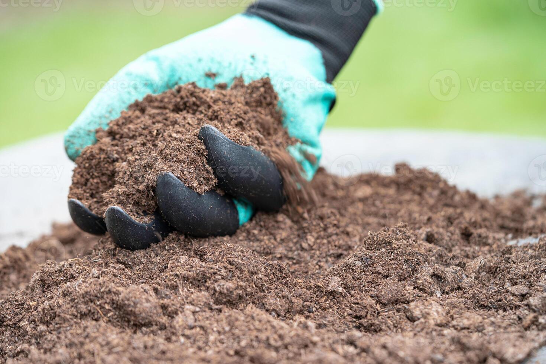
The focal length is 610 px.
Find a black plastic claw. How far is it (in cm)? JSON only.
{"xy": [243, 171], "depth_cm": 34.1}
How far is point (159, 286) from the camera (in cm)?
30.5
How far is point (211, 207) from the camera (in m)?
0.340
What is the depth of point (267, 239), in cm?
35.7
